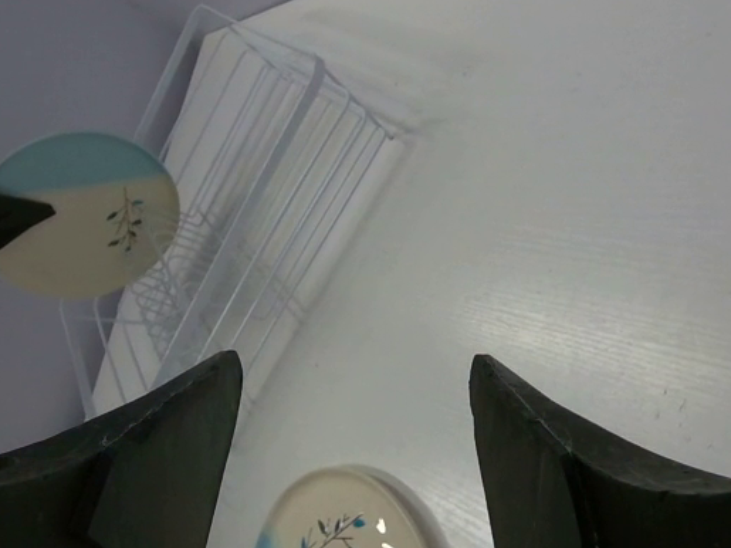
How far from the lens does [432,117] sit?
0.48 meters

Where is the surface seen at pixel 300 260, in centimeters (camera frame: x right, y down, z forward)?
(-6.5, -1.3, 55.8)

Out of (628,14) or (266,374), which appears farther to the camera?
(266,374)

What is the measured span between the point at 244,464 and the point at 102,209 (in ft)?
1.03

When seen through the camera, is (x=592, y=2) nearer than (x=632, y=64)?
No

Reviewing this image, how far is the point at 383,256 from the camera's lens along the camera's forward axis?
0.47 metres

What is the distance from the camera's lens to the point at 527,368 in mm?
353

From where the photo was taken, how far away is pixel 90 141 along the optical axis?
0.57m

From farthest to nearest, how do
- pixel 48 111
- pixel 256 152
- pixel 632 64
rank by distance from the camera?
pixel 48 111, pixel 256 152, pixel 632 64

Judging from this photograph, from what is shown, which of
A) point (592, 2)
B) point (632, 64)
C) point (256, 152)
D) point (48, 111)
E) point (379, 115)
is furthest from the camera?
point (48, 111)

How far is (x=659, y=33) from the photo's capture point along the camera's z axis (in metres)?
0.35

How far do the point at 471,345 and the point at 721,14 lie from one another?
249mm

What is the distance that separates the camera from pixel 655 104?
1.111ft

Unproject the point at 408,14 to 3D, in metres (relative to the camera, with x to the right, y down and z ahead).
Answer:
(0.041, -0.246, 0.536)

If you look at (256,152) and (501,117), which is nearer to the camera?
(501,117)

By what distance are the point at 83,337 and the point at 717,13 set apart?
884 millimetres

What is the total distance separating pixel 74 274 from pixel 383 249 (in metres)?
0.37

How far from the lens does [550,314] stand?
0.35m

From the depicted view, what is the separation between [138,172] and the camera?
0.61 m

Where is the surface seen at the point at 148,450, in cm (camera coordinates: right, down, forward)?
(-3.5, 2.8, 8.8)

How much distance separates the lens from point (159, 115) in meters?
0.92

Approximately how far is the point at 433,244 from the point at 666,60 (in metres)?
0.20

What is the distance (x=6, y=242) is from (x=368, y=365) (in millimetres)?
386
